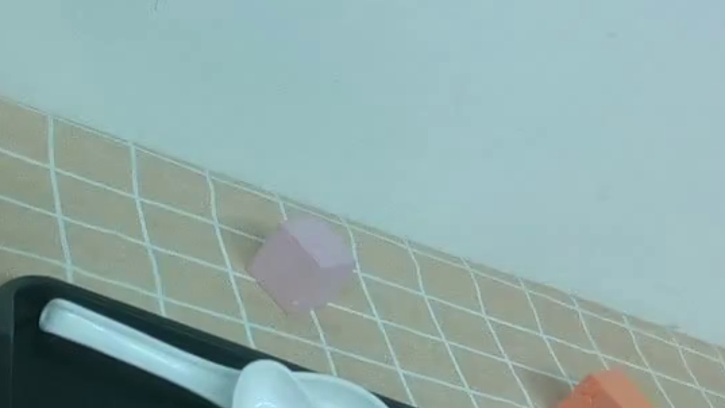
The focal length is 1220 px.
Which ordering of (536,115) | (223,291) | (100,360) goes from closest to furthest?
(100,360) < (223,291) < (536,115)

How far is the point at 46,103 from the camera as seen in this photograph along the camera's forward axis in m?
0.644

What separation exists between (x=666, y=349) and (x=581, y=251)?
0.393 feet

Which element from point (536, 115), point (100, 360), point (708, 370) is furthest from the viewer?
point (708, 370)

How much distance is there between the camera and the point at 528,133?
74.8 centimetres

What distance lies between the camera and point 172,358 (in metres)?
0.503

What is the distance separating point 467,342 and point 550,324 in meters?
0.111

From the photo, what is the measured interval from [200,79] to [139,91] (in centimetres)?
3.4

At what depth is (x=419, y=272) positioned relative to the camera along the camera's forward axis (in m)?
0.755

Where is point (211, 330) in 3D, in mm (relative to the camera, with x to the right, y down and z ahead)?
(-70, 59, 567)

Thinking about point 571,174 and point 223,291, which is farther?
point 571,174

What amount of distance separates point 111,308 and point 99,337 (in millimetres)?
21

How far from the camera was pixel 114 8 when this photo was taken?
625 millimetres

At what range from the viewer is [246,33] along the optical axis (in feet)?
2.152

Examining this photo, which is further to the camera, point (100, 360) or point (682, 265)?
point (682, 265)

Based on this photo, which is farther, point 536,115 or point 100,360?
point 536,115

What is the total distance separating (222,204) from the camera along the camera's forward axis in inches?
26.57

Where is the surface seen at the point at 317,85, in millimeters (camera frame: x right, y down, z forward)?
(-25, -65, 688)

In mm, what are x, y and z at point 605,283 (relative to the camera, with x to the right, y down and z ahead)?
(162, 54, 851)

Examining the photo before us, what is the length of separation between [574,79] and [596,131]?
45 millimetres

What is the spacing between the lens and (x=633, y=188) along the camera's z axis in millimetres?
798

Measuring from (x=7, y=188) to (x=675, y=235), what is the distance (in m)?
0.460

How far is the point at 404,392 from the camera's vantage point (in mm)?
628
